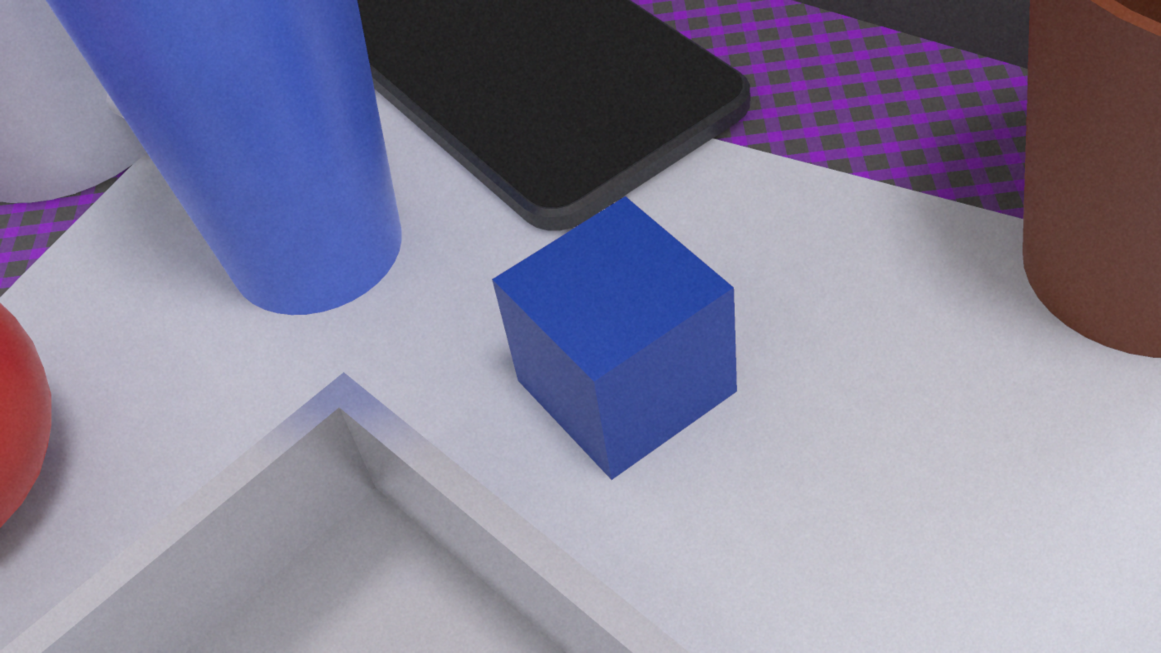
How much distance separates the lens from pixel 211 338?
314mm

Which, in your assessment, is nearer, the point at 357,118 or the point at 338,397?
the point at 338,397

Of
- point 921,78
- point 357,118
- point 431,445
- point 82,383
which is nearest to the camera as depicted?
point 431,445

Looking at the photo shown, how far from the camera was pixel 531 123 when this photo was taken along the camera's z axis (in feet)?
1.114

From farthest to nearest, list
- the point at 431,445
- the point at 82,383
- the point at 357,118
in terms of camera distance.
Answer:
the point at 82,383
the point at 357,118
the point at 431,445

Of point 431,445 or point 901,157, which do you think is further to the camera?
point 901,157

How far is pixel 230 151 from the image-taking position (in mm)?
265

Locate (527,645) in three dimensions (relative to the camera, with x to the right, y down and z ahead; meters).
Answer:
(-0.011, 0.064, 0.248)

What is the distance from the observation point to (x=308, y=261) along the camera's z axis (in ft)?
0.980

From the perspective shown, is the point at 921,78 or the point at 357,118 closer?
the point at 357,118

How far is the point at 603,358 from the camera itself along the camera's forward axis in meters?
0.249

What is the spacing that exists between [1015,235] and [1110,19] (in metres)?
0.098

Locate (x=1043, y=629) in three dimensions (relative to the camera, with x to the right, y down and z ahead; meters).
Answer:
(0.090, 0.059, 0.241)

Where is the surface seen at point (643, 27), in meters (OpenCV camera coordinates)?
(0.018, -0.086, 0.360)

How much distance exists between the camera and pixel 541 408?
28.8 cm

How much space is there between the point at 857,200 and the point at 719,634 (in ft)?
0.409

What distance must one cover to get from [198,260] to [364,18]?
0.096m

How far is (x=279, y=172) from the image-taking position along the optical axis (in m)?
0.273

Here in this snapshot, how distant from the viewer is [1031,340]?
0.285 metres

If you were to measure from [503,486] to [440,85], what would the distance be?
5.20 inches

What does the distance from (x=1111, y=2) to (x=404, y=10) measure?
0.223m

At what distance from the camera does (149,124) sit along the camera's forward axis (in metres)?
0.263
